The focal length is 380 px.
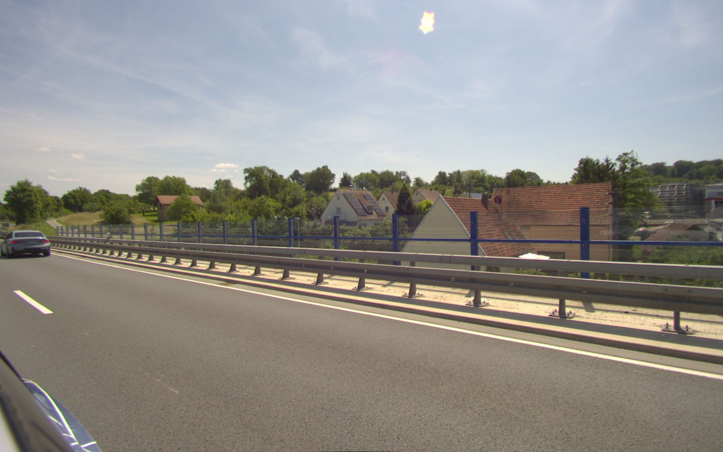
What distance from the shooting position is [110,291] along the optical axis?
8.85 m

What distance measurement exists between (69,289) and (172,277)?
103 inches

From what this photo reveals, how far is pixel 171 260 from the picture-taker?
15947 mm

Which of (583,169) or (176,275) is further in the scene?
(583,169)

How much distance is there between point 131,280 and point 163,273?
1738mm

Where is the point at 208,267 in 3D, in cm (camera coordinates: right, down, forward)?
(-492, 139, 1253)

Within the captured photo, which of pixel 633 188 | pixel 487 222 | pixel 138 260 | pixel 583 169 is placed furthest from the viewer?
pixel 633 188

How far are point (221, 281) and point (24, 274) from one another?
8.17 meters

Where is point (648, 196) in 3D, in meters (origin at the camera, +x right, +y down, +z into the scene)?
(53.30, -4.99, 68.44)

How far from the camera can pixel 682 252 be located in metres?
33.1

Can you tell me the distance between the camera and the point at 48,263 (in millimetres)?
16892

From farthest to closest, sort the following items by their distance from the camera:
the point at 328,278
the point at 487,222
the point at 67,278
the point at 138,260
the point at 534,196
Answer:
the point at 534,196 > the point at 487,222 > the point at 138,260 > the point at 67,278 > the point at 328,278

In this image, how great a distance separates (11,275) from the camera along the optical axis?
1266 cm

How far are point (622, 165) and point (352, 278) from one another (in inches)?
3030

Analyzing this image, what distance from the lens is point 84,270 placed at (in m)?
14.0

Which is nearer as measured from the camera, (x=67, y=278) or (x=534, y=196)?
(x=67, y=278)

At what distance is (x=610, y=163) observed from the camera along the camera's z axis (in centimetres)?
5979

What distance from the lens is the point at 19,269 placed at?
14.7 metres

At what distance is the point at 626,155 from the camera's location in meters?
69.8

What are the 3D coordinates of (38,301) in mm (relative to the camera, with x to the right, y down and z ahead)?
(-6503, 1532, 7687)

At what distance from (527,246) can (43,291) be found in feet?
136

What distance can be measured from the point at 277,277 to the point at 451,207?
1038 inches

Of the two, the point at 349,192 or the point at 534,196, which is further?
the point at 349,192
